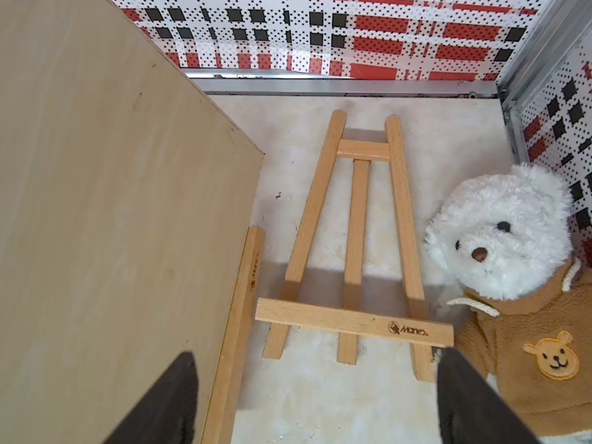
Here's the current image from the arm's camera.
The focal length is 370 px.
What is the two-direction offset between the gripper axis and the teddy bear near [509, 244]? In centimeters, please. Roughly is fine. right 18, down 12
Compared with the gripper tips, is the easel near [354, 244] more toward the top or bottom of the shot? top
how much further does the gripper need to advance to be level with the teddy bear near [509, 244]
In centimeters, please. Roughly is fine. 21
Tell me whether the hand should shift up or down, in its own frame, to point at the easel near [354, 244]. down
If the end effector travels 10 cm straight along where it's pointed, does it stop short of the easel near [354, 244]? yes
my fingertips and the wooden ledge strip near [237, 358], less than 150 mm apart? no
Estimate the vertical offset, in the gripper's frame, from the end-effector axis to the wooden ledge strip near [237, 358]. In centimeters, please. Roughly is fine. down 21
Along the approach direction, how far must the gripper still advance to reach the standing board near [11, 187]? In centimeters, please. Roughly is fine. 10
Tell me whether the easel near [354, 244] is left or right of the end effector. right
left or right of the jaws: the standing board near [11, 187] left
